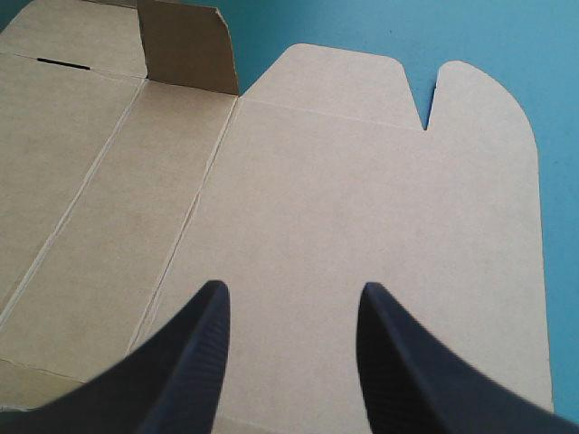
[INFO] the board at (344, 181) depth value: 0.391 m
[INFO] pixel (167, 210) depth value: 0.372 m
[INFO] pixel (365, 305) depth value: 0.110 m
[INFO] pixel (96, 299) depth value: 0.330 m
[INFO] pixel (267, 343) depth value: 0.316 m
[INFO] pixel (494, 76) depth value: 0.463 m
